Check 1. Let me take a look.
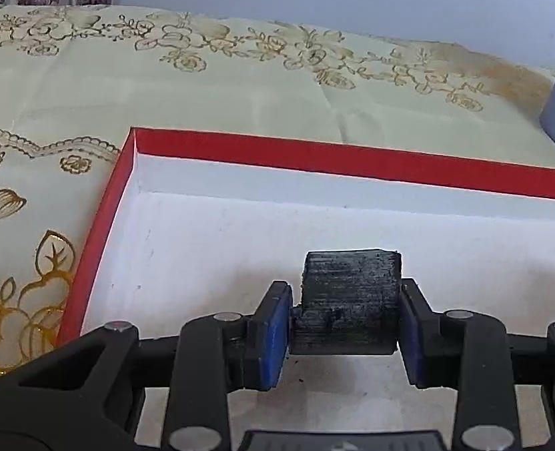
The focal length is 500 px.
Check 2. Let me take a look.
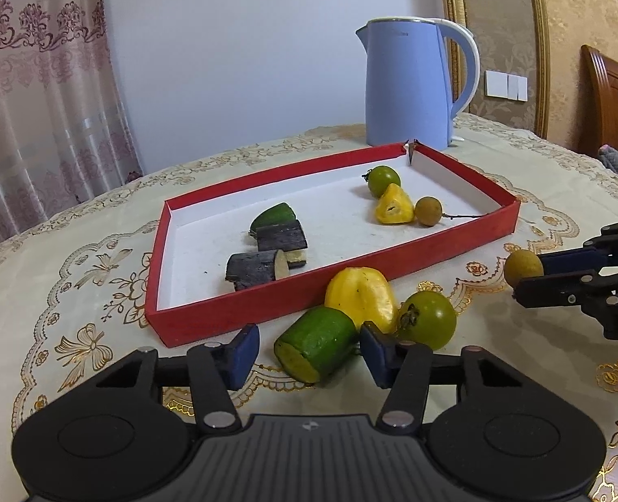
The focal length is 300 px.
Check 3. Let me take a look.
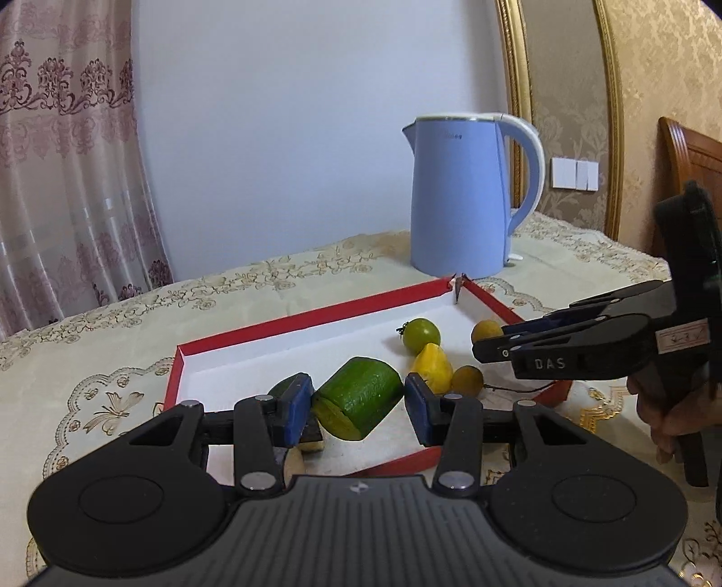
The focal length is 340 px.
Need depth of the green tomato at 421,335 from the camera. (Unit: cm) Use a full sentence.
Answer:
Looking through the camera, the green tomato at 421,335 is about 30.1 cm away.
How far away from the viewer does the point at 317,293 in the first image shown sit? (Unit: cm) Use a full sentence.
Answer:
The camera sees the point at 317,293 in the first image shown at a depth of 14.3 cm.
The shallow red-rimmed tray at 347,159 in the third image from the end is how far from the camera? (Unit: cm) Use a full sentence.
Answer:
From where the picture was taken, the shallow red-rimmed tray at 347,159 in the third image from the end is about 24.9 cm away.
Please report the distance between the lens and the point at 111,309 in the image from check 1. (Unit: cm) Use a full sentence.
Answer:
The distance from the camera to the point at 111,309 in the image from check 1 comes out to 19.0 cm.
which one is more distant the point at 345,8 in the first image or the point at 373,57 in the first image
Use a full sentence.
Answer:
Comparing how far the point at 345,8 in the first image and the point at 373,57 in the first image are from the camera, the farther is the point at 345,8 in the first image.
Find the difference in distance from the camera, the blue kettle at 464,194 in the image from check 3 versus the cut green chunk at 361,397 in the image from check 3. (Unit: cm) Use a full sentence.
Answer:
The offset in depth of the blue kettle at 464,194 in the image from check 3 relative to the cut green chunk at 361,397 in the image from check 3 is 28.9 cm.
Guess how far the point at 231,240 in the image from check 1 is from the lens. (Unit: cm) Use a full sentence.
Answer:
The distance between the lens and the point at 231,240 in the image from check 1 is 23.1 cm.
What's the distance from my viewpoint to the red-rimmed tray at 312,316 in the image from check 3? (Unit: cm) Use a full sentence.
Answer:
The red-rimmed tray at 312,316 in the image from check 3 lies at roughly 34.4 cm from the camera.
